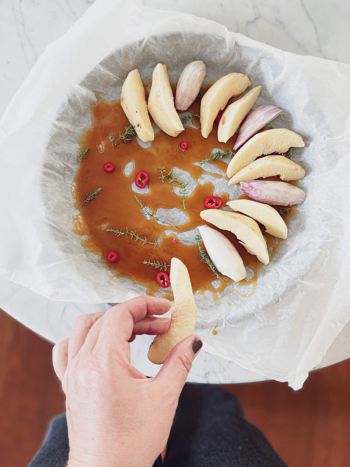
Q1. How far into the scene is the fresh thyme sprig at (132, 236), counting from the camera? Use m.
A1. Close to 0.431 metres.

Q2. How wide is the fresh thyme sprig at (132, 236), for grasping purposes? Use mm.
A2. roughly 10 millimetres

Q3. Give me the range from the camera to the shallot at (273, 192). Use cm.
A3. About 41.7 centimetres.

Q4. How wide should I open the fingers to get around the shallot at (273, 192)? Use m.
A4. My estimate is 0.025 metres.

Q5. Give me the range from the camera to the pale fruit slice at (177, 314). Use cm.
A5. Roughly 32.9 centimetres from the viewpoint.

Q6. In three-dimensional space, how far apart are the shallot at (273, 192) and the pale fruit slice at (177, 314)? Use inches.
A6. 6.9 inches or so.

